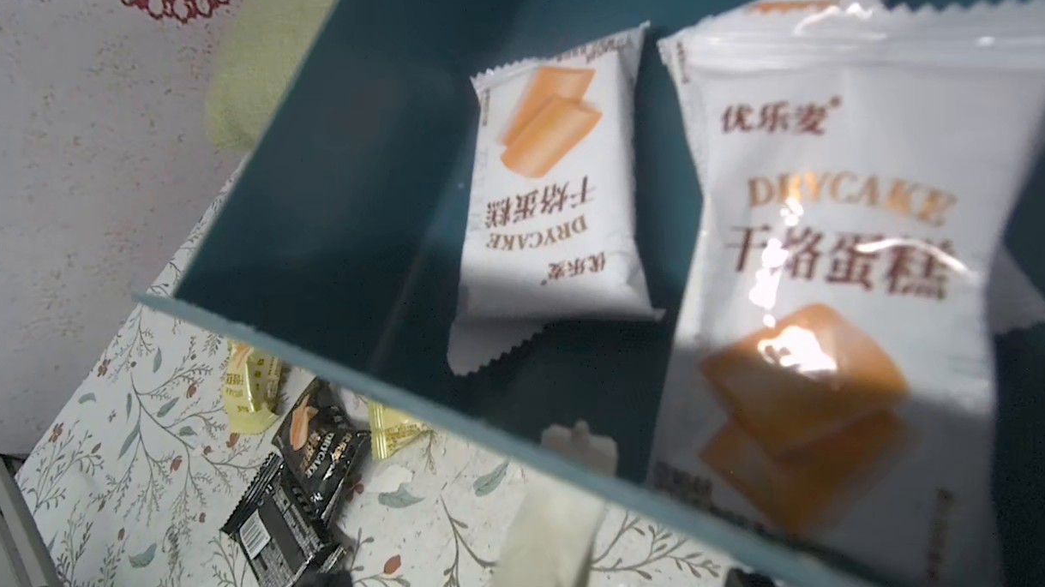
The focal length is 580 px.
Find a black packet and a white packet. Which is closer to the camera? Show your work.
Black packet: at (288, 543), depth ≈ 32.4 cm
White packet: at (882, 126), depth ≈ 8.3 cm
Comparison: 8.3 < 32.4
Closer: white packet
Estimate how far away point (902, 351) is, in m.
0.077
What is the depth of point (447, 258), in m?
0.163
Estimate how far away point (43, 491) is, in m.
0.492
